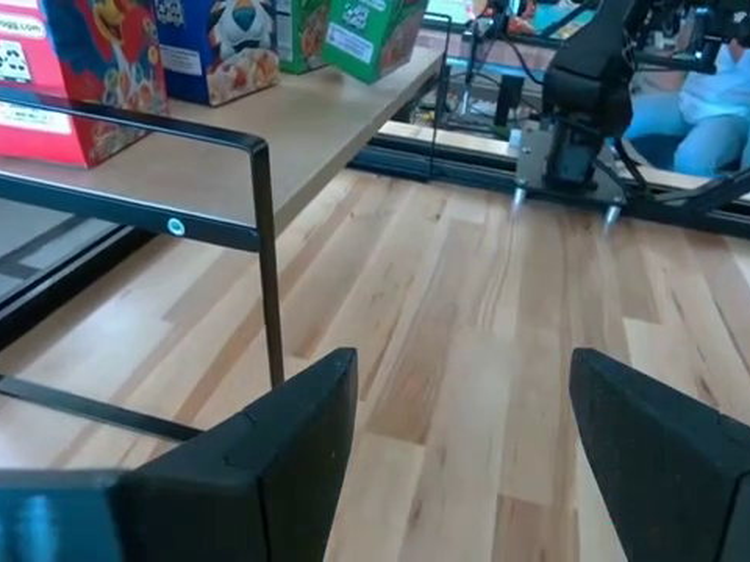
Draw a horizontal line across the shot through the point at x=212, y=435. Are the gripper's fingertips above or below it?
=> Above.
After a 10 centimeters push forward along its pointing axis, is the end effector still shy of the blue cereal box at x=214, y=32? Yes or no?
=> Yes.
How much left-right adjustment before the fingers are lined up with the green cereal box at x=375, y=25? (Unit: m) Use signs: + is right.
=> -0.046
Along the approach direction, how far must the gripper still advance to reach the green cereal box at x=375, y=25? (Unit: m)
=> 0.291
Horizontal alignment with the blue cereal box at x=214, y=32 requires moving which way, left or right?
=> left
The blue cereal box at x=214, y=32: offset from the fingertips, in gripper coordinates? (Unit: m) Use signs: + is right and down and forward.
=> [-0.128, -0.093, 0.213]
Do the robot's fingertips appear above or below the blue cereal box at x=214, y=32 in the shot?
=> Below.
